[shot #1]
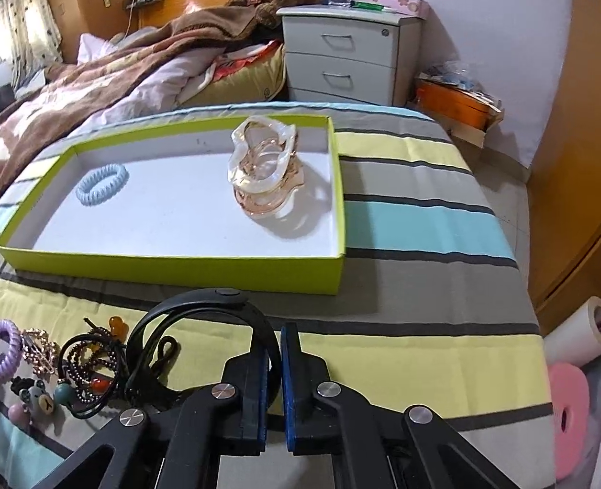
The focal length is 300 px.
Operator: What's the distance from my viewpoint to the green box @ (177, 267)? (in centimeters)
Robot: roughly 14.3 cm
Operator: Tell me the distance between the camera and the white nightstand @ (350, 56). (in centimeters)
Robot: roughly 77.2 cm
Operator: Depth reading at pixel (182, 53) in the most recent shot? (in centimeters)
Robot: roughly 68.8 cm
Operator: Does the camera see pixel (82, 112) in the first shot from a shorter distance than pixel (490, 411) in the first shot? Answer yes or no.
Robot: no
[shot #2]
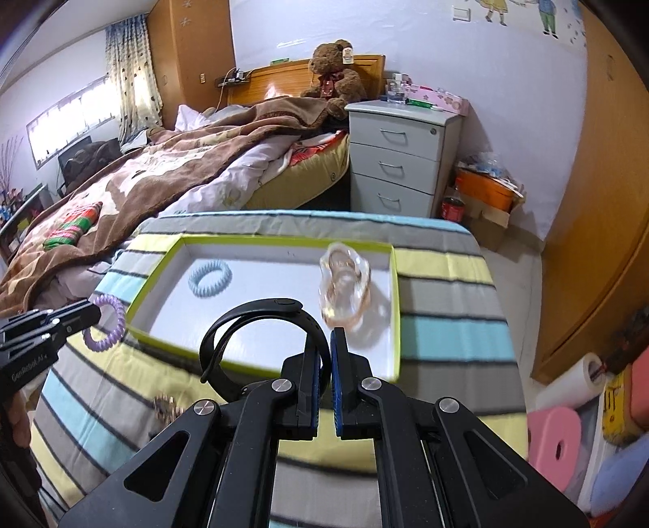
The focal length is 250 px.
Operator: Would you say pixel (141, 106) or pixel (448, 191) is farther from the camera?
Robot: pixel (141, 106)
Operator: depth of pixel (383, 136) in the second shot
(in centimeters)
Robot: roughly 82.8 cm
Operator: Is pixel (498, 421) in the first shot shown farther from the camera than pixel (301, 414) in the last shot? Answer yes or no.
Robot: yes
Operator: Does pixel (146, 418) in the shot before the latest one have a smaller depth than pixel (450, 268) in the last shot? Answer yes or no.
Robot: yes
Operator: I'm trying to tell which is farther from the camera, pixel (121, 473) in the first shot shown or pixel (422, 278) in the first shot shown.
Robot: pixel (422, 278) in the first shot shown
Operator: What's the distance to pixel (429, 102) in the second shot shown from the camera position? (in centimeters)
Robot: roughly 84.7 cm
